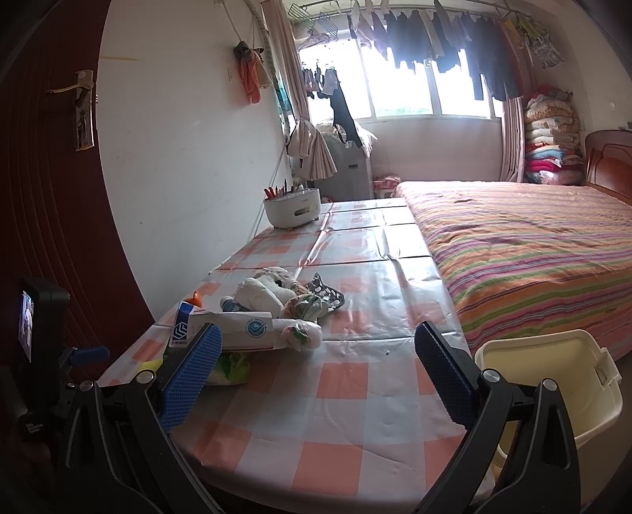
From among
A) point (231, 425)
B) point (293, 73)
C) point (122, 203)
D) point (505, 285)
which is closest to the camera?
point (231, 425)

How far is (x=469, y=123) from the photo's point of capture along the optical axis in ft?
6.822

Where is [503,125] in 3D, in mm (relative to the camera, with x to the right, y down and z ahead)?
(2139, -1535, 1850)

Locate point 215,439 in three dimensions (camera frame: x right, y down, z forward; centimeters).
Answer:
(-10.7, 19.0, 18.7)

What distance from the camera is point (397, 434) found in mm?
175

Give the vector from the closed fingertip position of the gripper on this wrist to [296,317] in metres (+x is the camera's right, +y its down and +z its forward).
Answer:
(-0.029, 0.041, 0.188)

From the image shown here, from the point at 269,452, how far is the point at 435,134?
2958 millimetres

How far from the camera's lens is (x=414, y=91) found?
2.118 meters

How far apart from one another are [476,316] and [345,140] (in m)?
1.900

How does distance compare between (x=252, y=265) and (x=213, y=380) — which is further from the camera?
(x=252, y=265)

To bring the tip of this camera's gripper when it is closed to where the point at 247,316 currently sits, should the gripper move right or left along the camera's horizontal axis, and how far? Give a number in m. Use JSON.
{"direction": "left", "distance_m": 0.085}

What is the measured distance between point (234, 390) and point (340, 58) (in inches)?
122.42

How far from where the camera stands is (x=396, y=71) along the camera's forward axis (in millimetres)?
2048

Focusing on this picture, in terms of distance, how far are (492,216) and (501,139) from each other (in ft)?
8.046

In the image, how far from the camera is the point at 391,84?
2144 millimetres

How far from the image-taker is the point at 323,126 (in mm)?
1893

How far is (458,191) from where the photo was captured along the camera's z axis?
3.403 feet

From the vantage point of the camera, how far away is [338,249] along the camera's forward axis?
2.046 ft

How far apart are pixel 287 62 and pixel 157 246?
1731 mm

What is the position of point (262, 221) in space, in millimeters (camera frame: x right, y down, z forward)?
(-309, -212, 1340)

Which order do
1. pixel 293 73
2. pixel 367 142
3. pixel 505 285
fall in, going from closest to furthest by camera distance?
pixel 505 285, pixel 293 73, pixel 367 142

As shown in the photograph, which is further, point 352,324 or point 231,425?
point 352,324

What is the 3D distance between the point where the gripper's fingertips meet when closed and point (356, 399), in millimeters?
153

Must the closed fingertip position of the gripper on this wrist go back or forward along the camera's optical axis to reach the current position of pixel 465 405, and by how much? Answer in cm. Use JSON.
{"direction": "back", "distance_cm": 6.8}

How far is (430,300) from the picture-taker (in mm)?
357

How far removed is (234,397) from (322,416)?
0.109 m

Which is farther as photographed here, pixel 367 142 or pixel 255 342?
pixel 367 142
